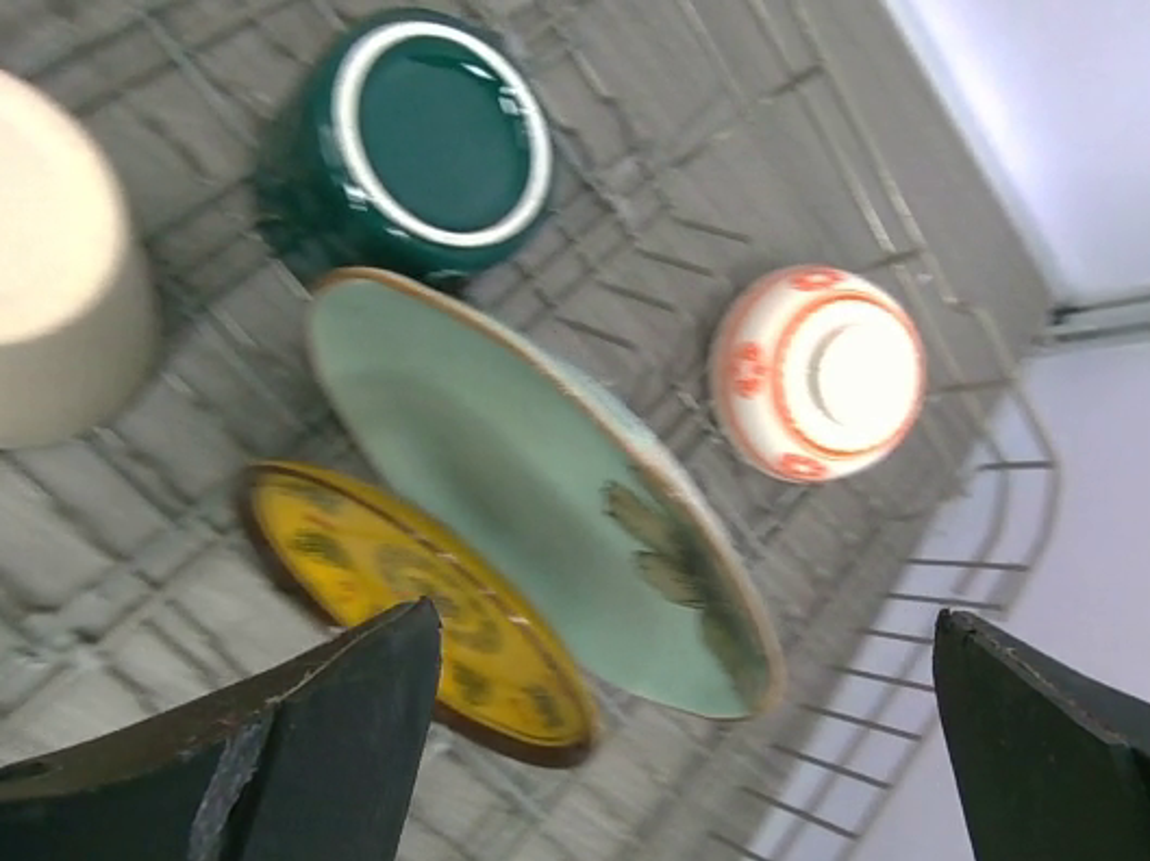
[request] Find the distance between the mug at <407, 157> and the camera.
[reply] 26 cm.
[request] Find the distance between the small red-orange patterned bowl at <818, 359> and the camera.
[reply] 39 cm.
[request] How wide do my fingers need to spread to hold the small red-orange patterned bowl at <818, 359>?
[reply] 11 cm.
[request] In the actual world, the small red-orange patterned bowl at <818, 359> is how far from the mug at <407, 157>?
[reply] 20 cm.
